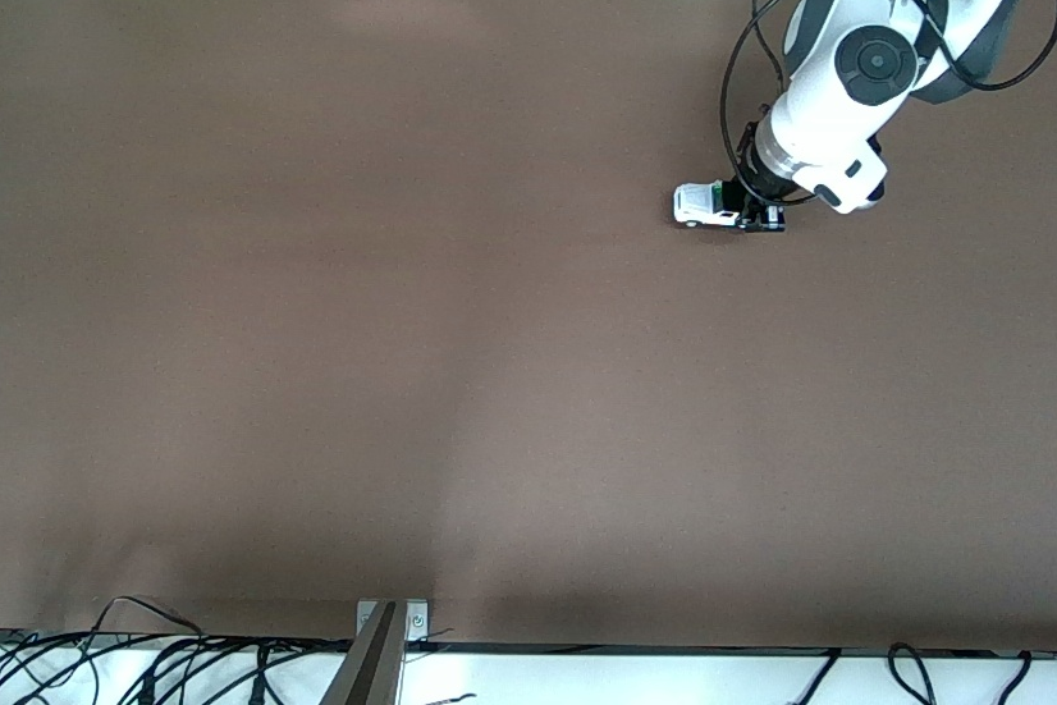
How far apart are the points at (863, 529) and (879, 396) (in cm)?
16.5
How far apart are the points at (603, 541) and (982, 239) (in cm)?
65.3
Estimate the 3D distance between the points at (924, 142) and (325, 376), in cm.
87.5
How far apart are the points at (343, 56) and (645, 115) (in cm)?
43.3
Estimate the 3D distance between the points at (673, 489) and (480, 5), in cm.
70.8
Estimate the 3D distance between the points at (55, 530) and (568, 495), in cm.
61.2
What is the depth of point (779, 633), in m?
0.955
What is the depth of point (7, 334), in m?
1.065
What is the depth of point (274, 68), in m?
1.188
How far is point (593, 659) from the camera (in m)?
0.953
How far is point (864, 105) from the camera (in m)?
0.718
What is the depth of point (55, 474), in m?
1.007
